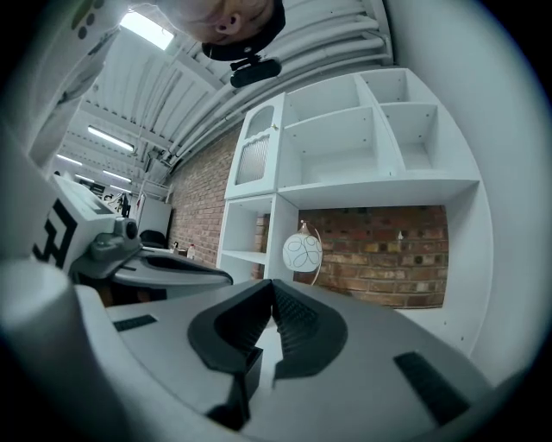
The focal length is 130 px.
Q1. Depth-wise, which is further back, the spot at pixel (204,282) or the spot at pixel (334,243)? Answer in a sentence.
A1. That's the spot at pixel (334,243).

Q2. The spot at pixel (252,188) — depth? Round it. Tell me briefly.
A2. Looks like 0.52 meters.

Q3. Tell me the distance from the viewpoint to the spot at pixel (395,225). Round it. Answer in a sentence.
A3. That's 0.46 meters.

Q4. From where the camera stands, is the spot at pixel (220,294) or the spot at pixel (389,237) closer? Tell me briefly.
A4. The spot at pixel (220,294), it seems.

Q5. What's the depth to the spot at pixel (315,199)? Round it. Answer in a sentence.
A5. It's about 0.50 meters away.

